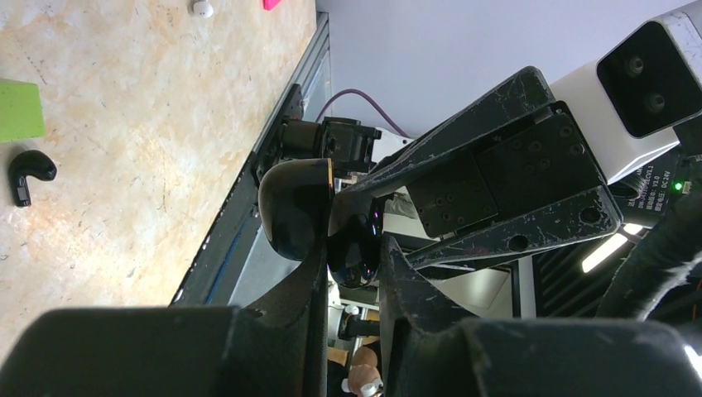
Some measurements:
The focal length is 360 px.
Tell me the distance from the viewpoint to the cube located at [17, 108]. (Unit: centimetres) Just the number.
16.1
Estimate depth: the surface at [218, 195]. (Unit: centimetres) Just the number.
41.6
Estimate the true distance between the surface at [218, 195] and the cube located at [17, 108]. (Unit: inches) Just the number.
10.2
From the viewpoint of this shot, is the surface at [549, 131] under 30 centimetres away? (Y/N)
Y
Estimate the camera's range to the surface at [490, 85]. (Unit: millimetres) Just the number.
762
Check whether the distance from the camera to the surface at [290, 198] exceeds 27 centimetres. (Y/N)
N
